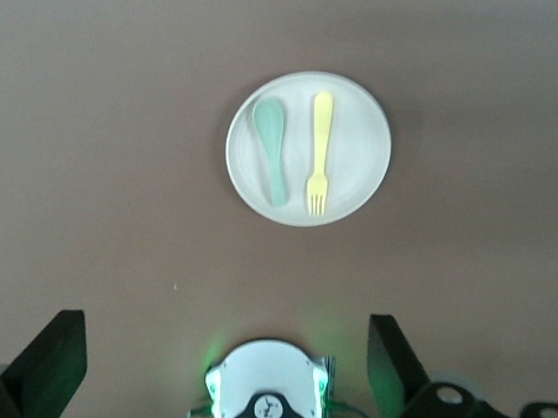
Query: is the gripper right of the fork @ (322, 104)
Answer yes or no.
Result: No.
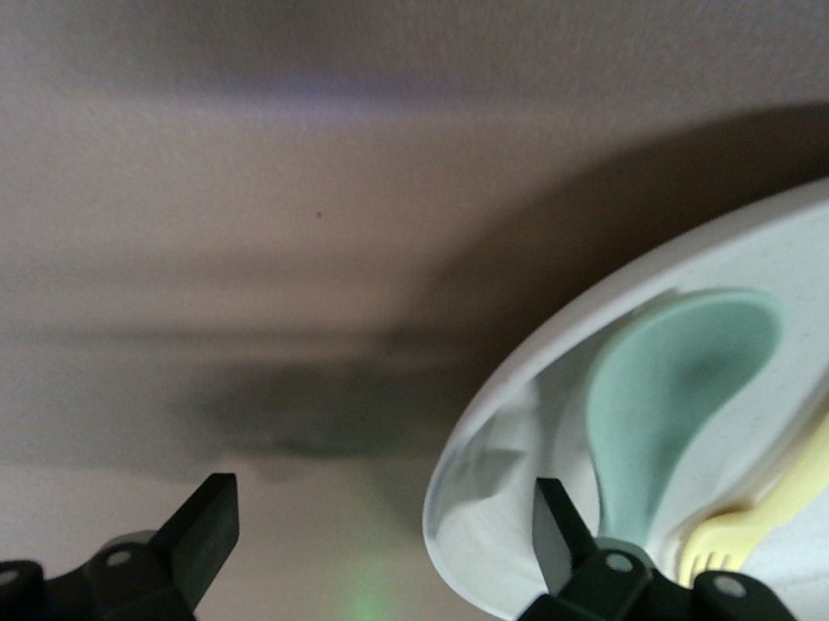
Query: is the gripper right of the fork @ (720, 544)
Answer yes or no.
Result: No.
